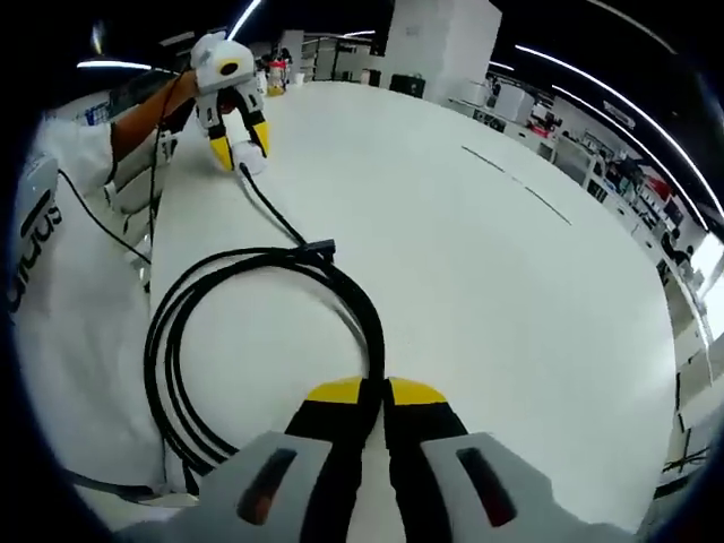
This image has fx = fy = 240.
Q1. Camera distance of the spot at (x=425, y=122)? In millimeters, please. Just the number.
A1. 594

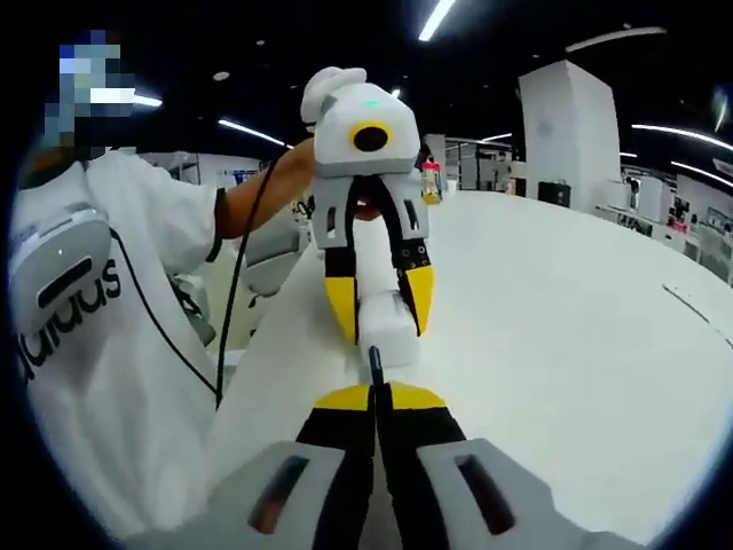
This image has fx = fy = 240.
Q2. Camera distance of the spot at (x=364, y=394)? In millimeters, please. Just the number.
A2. 98

